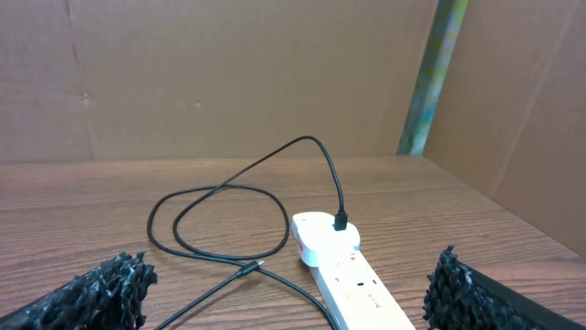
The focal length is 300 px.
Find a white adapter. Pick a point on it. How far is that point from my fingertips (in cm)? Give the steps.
Where the fingertips would meet: pixel (289, 273), depth ~ 9.5 cm
White adapter: pixel (363, 306), depth ~ 28.0 cm
Forward = object depth - fingertip depth = 28.0 - 9.5 = 18.5 cm
Right of the fingertips ~ 6.9 cm
Down from the fingertips ~ 10.0 cm
Distance = sqrt(forward**2 + right**2 + down**2) = sqrt(18.5**2 + 6.9**2 + 10.0**2) = 22.1 cm
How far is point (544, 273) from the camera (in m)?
0.381
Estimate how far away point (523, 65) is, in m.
0.491
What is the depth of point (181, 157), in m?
0.598
